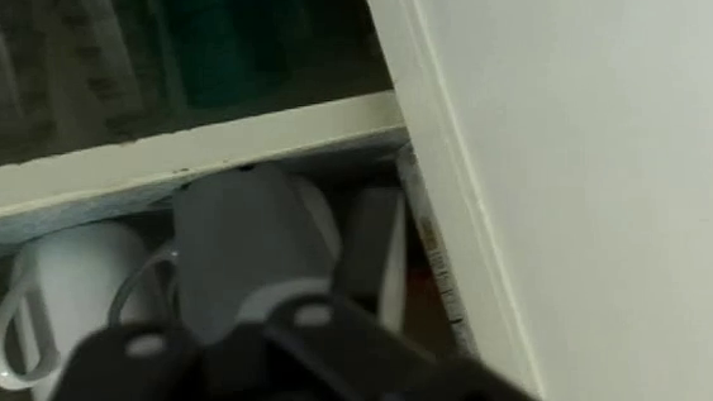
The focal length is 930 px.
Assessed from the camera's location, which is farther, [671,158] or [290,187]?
[290,187]

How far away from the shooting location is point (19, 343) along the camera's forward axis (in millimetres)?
523

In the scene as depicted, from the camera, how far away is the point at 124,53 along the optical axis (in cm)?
73.0

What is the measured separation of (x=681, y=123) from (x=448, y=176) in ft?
0.48

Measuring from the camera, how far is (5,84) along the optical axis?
0.70 meters

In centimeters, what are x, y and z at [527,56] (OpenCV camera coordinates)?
(8.0, -6.8, 42.6)

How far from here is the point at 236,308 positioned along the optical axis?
0.50 m

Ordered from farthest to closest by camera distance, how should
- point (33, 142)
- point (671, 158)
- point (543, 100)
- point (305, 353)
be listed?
point (33, 142) → point (543, 100) → point (671, 158) → point (305, 353)

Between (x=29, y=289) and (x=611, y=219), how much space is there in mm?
313

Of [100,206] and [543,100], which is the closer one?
[543,100]

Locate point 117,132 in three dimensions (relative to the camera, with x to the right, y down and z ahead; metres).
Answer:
(-0.182, -0.054, 0.742)

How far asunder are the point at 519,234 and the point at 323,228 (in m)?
0.12

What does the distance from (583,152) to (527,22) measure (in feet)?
0.22

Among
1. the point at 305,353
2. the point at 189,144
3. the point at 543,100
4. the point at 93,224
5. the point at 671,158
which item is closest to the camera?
the point at 305,353

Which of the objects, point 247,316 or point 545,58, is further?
point 247,316

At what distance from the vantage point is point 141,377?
10.7 cm

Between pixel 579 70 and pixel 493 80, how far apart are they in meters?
0.06

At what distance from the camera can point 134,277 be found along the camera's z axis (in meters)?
0.52

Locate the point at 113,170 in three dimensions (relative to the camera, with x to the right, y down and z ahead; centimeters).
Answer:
(-11.4, -1.5, 46.1)

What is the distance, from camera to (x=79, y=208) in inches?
18.88

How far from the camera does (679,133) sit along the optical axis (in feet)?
1.21

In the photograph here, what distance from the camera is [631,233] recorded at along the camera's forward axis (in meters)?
0.40

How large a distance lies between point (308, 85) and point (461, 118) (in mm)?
310
